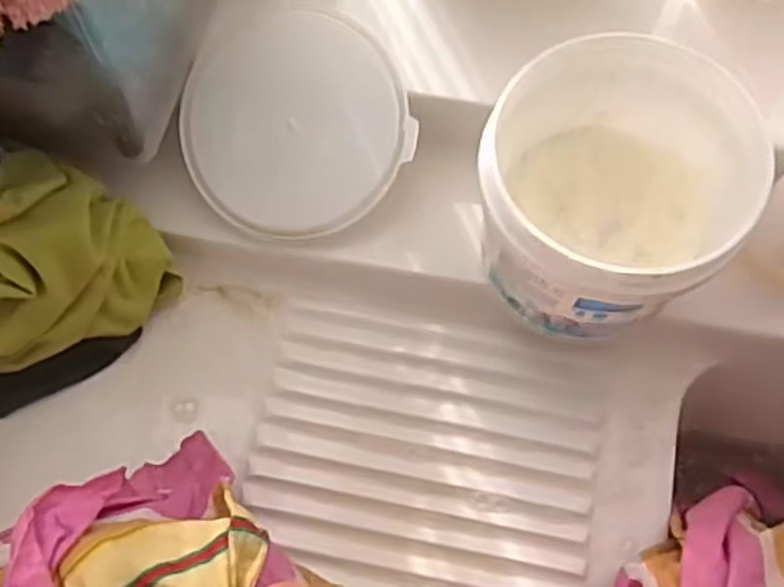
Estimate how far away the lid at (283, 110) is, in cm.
45.2
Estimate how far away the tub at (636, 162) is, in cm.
40.8
